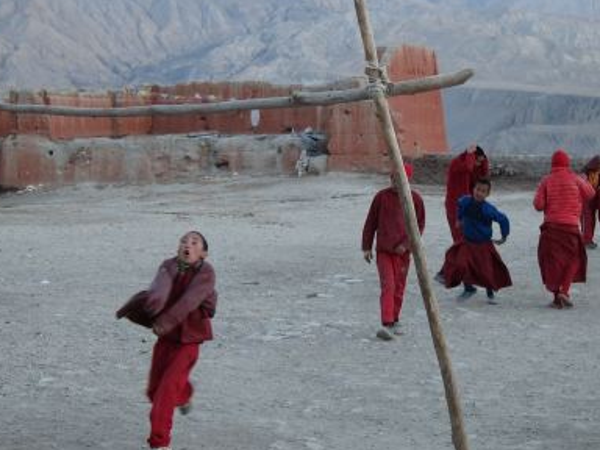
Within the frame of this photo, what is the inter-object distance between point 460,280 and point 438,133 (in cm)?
1617

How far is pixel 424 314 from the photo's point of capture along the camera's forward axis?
32.1 ft

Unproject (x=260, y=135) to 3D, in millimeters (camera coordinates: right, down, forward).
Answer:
(-810, -1835, 24848)

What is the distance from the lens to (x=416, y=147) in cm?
2469

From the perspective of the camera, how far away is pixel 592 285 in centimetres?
1135

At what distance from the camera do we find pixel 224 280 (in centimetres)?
1153

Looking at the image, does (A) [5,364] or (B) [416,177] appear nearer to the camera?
(A) [5,364]

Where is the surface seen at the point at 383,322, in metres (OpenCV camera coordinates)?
(0.62, 0.72, 8.99)

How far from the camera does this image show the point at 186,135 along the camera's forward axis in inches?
964

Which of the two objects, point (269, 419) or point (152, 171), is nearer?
point (269, 419)

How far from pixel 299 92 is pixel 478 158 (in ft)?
20.1

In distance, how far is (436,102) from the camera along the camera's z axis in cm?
2616

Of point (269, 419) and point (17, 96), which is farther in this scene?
point (17, 96)

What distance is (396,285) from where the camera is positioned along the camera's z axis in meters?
9.04

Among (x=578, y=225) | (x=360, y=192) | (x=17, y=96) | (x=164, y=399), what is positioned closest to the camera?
(x=164, y=399)

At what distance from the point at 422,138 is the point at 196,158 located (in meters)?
4.88

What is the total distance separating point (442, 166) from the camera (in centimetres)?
2384

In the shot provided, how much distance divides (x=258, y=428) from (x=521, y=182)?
1827 centimetres

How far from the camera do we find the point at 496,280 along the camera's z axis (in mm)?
10230

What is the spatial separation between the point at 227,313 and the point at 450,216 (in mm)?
3126

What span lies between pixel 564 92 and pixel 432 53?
5531cm

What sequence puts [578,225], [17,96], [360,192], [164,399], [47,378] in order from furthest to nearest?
1. [17,96]
2. [360,192]
3. [578,225]
4. [47,378]
5. [164,399]

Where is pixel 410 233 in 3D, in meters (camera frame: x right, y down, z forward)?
(0.45, 0.03, 4.92)
